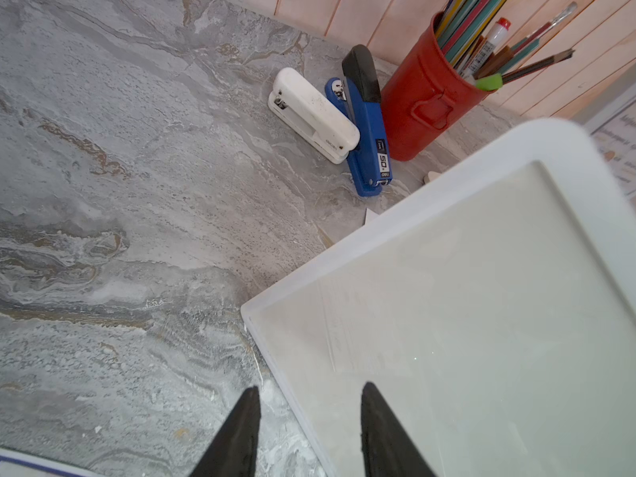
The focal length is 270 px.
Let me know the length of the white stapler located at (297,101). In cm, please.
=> approximately 10.1 centimeters
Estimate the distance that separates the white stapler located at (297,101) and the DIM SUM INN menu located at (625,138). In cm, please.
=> approximately 28.0 centimeters
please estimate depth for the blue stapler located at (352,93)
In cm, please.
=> approximately 29.8 centimeters
